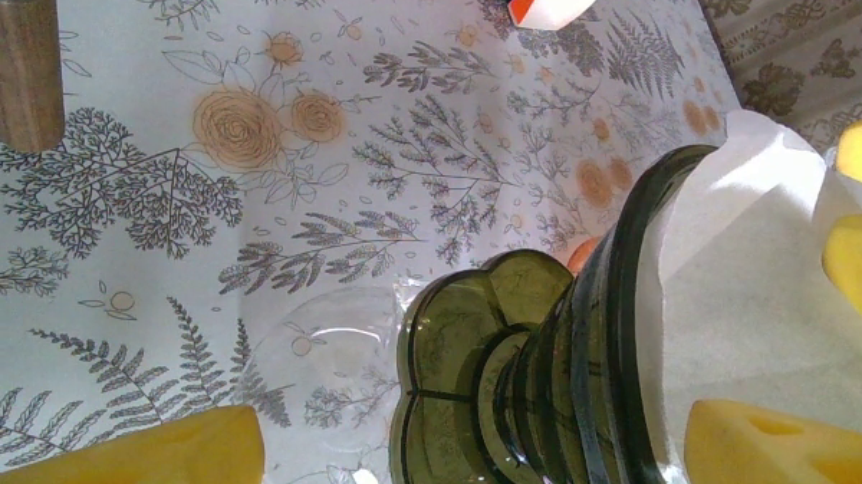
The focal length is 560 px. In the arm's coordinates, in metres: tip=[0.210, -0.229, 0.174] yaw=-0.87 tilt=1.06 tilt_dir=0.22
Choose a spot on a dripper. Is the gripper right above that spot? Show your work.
Dripper: pixel (576, 366)
Going straight down, the gripper lands at: (202, 457)
Offset right in the image ≈ 0.015 m
Offset up in the image ≈ 0.011 m
Image right, in the arm's axes = (cos(yaw), sin(yaw)) = (cos(-0.87), sin(-0.87)) = (0.645, -0.764)
Image up, in the arm's axes = (-sin(yaw), cos(yaw)) = (0.764, 0.645)
Move = offset right · image right + offset up · image up = 0.015 · (0.645, -0.764) + 0.011 · (0.764, 0.645) = (0.018, -0.004) m
Goal = tip + move = (0.210, -0.229) + (0.018, -0.004) = (0.228, -0.233) m
Length of the move = √(0.018² + (-0.004)²) = 0.018 m
Lined up (within 0.02 m)? 0.018 < 0.02, so yes
